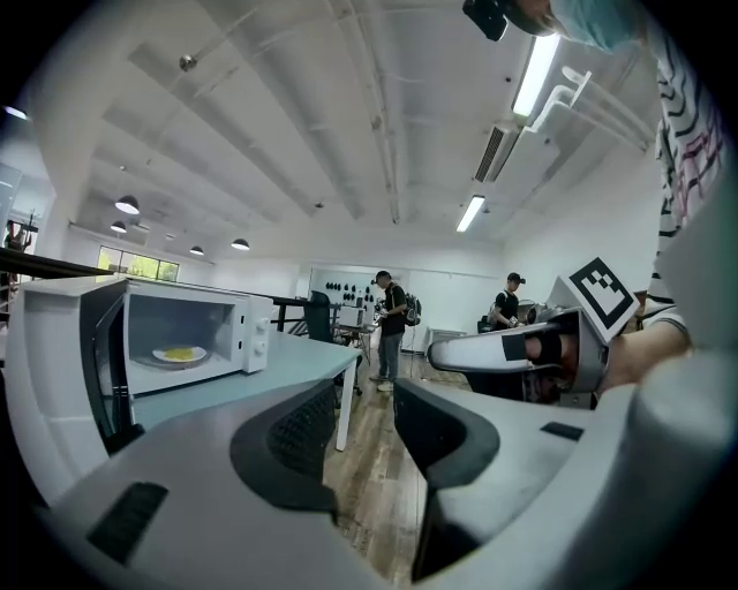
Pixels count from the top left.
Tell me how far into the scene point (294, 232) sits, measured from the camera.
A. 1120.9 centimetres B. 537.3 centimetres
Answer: B
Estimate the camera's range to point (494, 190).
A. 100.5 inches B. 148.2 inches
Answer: A
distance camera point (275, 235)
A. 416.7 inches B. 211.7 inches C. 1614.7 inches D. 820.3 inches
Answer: B
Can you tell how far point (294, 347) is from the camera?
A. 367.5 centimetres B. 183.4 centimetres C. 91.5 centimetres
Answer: C
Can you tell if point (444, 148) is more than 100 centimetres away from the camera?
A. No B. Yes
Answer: B
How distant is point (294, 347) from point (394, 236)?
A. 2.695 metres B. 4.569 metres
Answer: B
